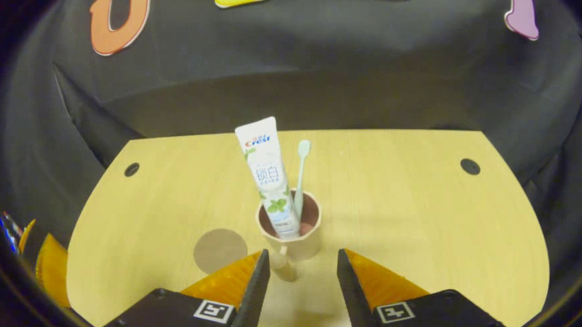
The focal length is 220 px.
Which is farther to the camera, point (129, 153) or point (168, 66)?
point (129, 153)

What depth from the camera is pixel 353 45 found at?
12.57 inches

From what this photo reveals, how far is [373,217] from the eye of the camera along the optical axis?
304mm

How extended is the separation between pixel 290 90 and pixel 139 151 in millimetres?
476

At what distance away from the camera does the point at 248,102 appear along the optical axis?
446 millimetres

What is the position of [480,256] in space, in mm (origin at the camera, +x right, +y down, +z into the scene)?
(285, 154, 207)

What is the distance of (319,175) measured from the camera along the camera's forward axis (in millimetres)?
383

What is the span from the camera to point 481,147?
0.39 metres

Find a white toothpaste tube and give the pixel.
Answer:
(268,175)

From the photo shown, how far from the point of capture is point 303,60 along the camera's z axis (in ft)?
1.17

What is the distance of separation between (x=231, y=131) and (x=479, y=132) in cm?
66.0

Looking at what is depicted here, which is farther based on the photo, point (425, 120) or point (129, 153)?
point (129, 153)

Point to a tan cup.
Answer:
(293,237)

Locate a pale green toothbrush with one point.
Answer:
[299,201]

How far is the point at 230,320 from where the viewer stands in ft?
0.20

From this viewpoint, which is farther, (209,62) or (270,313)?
(209,62)

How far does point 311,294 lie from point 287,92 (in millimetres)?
397

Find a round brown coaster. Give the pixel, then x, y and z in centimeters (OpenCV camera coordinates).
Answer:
(220, 250), at (-10.6, 14.3, 28.7)

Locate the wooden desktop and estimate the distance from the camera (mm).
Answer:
[411, 209], 303 mm

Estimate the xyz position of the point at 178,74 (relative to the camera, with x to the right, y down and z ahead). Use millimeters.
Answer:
(-243, -219, 392)

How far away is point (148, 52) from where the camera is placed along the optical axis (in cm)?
34.9

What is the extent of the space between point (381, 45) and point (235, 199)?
1.297 ft
